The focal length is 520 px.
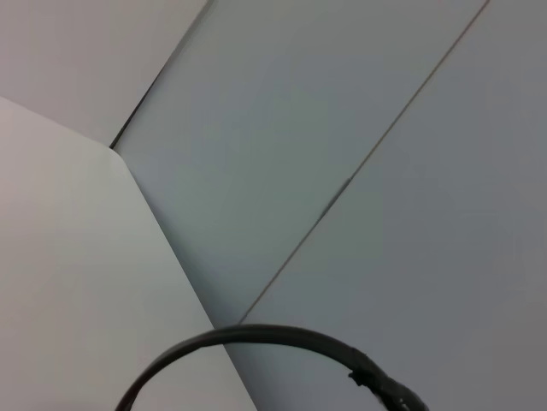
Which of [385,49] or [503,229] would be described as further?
[385,49]

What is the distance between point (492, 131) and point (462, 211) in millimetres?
68

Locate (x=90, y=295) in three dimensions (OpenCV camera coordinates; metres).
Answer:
(-0.157, 0.074, 0.434)

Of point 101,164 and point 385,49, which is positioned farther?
point 101,164

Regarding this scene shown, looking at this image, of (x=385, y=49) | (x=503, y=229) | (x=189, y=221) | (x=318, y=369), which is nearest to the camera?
(x=503, y=229)

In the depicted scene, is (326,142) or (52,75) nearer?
(326,142)

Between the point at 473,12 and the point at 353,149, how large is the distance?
15.7 centimetres

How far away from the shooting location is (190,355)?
454 millimetres

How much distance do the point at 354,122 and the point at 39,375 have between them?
345 mm

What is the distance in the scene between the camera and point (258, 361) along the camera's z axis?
502 mm

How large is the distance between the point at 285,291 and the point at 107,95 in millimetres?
417

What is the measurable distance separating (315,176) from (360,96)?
3.58 inches

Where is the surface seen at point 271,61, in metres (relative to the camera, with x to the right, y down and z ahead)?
(-0.009, -0.172, 0.616)

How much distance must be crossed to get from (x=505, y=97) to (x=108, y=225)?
408mm

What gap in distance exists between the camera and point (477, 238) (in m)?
0.40

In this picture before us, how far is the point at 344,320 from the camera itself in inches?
17.82

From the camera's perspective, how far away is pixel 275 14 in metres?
0.64

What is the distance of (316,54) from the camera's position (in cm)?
57.1

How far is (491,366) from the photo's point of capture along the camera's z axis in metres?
0.36

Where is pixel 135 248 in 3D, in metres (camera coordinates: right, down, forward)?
(-0.155, 0.045, 0.559)

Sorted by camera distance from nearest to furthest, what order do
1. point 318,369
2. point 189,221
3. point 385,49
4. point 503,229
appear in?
point 503,229 < point 318,369 < point 385,49 < point 189,221

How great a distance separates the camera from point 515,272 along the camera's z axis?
0.37 meters

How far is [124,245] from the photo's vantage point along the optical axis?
548 millimetres
